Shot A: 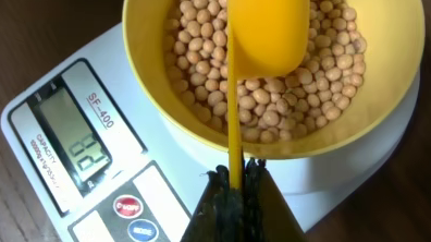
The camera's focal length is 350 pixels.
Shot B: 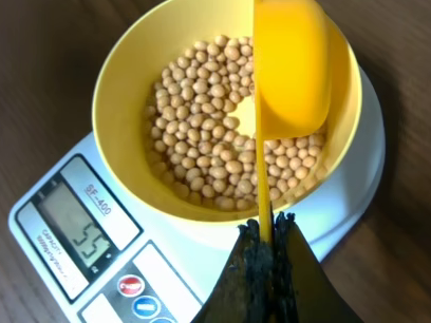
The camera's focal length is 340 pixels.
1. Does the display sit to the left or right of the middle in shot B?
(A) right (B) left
(B)
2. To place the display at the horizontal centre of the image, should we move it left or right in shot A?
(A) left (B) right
(B)
